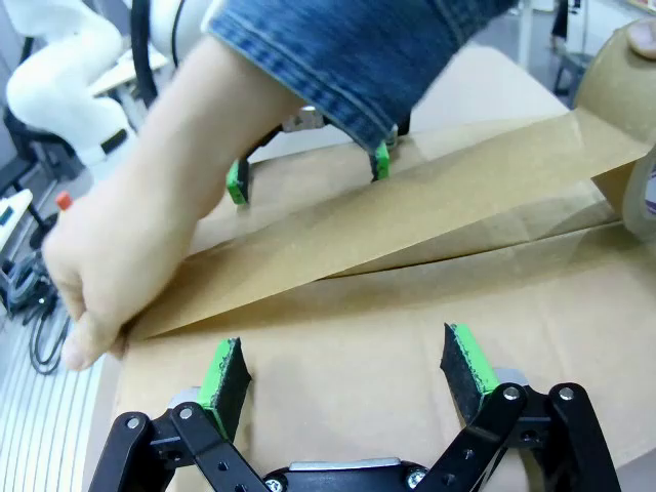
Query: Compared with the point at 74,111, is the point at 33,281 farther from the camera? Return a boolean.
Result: true
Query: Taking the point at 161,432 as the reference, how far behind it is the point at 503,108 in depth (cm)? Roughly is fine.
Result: around 38 centimeters
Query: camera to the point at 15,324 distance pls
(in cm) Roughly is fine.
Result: around 50 centimeters
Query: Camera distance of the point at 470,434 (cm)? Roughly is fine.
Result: around 8 centimeters
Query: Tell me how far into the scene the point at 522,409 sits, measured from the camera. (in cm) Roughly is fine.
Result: around 8 centimeters
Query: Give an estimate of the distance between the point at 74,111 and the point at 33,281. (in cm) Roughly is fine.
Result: around 32 centimeters
